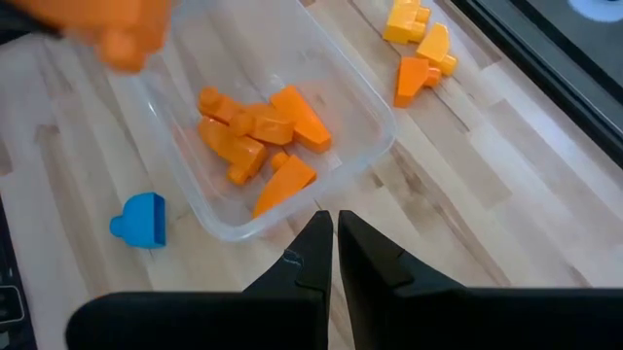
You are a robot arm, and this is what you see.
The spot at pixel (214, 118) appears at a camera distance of 0.409 m.
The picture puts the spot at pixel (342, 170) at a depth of 0.267 m.
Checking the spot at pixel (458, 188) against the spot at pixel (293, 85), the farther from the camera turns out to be the spot at pixel (293, 85).
